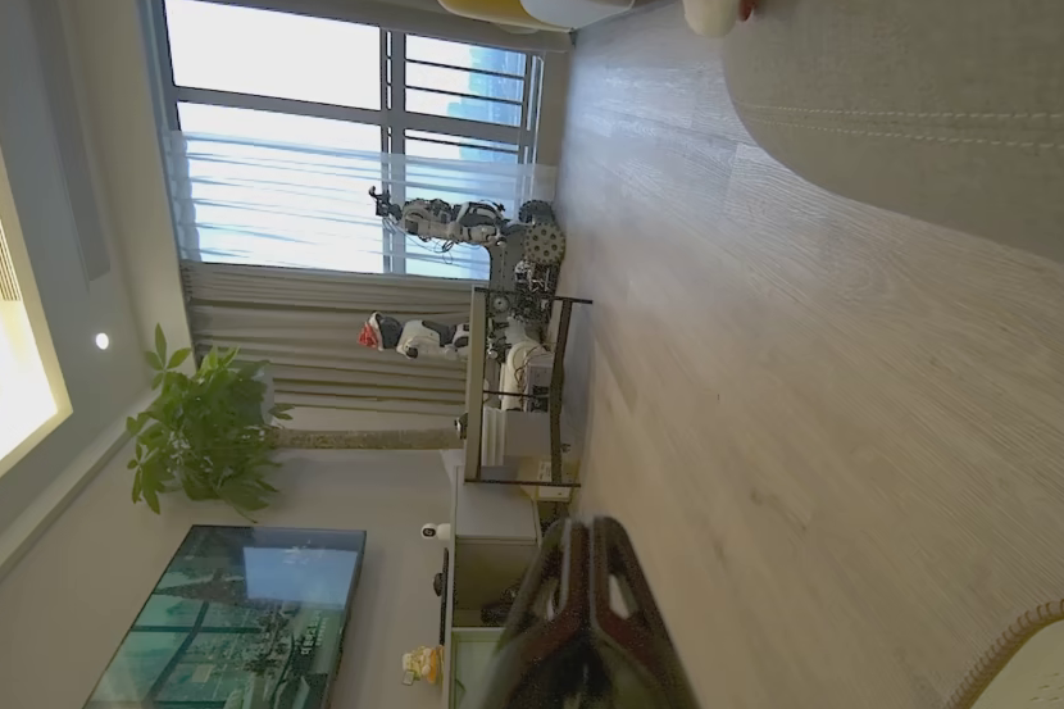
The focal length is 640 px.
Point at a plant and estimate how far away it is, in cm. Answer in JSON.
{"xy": [203, 432], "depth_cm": 330.3}
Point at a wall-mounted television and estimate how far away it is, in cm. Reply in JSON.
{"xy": [208, 705], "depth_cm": 225.4}
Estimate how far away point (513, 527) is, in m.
2.484
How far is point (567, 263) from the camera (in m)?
3.126
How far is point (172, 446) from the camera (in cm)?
327.6
